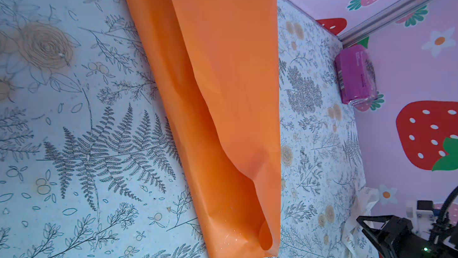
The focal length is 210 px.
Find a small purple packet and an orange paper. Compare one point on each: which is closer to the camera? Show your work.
Small purple packet: pixel (356, 80), depth: about 55.7 cm
Orange paper: pixel (203, 8), depth: about 24.0 cm
Depths: 24.0 < 55.7
Closer to the camera: orange paper
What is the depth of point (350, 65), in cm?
56.0
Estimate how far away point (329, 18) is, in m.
0.614
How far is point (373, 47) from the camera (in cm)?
65.9
